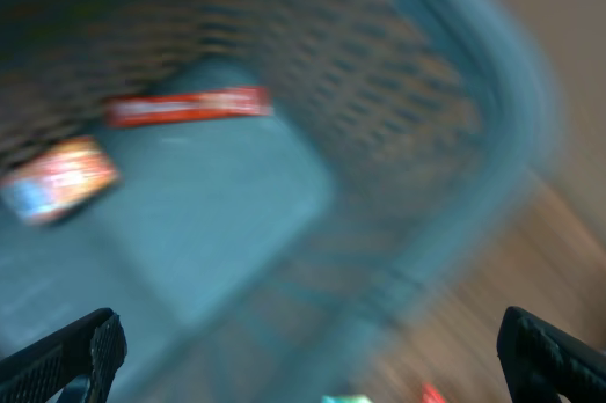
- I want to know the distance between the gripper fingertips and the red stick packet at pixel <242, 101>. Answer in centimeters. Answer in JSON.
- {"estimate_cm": 35.8}
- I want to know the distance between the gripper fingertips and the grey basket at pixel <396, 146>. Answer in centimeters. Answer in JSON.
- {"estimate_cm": 25.3}
